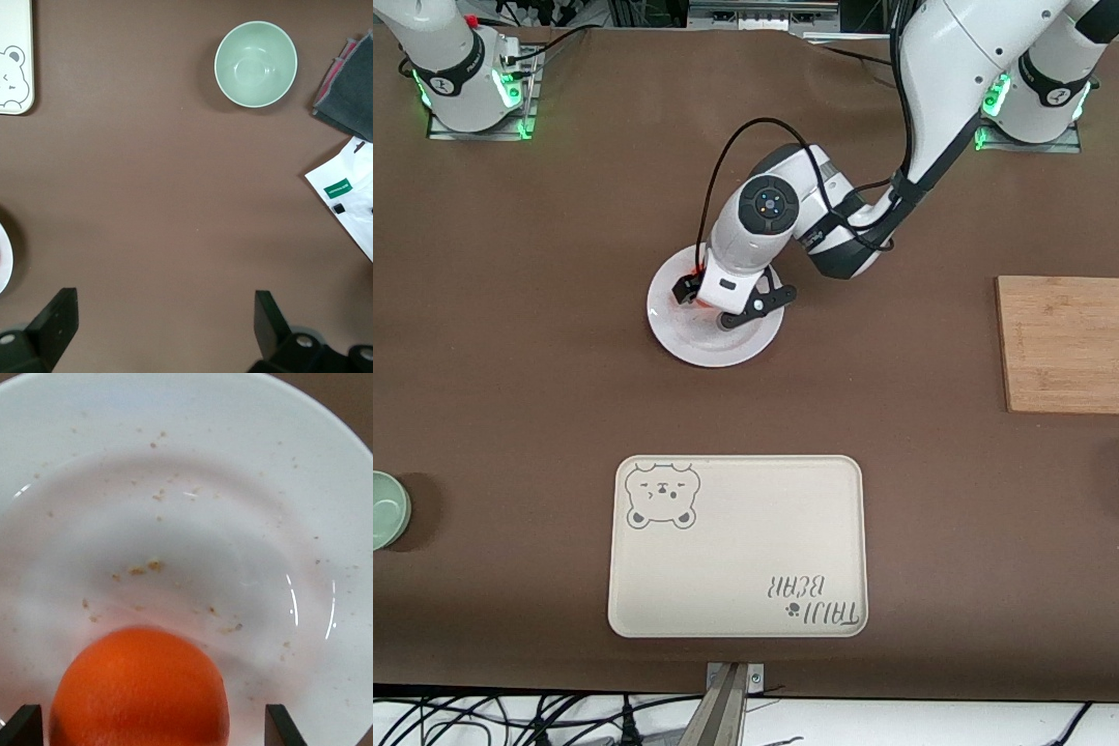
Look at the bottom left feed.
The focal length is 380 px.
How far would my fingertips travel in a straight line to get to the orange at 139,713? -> 1.4 in from the fingertips.
